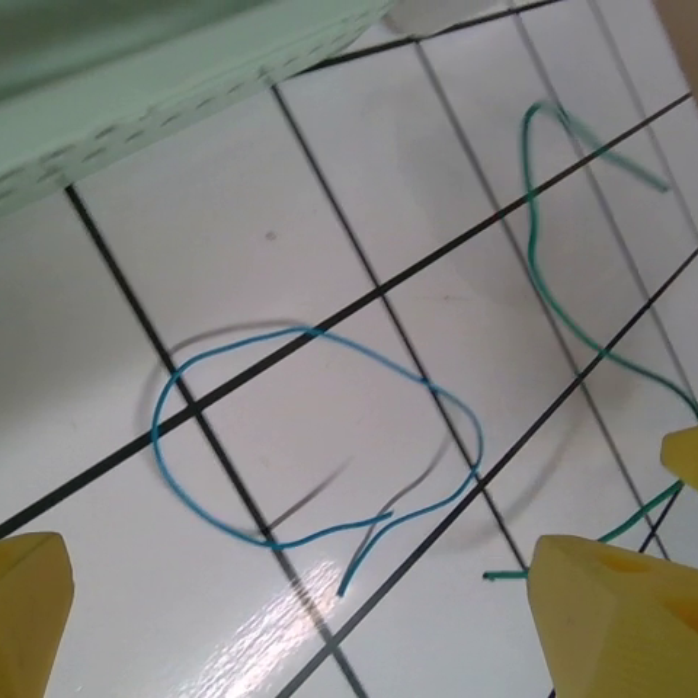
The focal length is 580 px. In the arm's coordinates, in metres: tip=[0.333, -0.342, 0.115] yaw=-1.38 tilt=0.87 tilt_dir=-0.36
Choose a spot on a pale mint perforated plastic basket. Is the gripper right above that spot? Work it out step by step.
Pale mint perforated plastic basket: at (106, 86)
Where the gripper would land: (124, 530)
Offset right in the image ≈ -0.034 m
Offset up in the image ≈ 0.088 m
Image right, in the arm's axes = (cos(yaw), sin(yaw)) = (cos(-1.38), sin(-1.38)) = (0.190, -0.982)
Image up, in the arm's axes = (-sin(yaw), cos(yaw)) = (0.982, 0.190)
Move = offset right × image right + offset up × image up = -0.034 × (0.190, -0.982) + 0.088 × (0.982, 0.190) = (0.080, 0.050) m
Target = tip + move = (0.333, -0.342) + (0.080, 0.050) = (0.413, -0.292) m
Length of the move = √(0.080² + 0.050²) = 0.094 m
Lined up (within 0.02 m)? 0.094 ≥ 0.02, so no
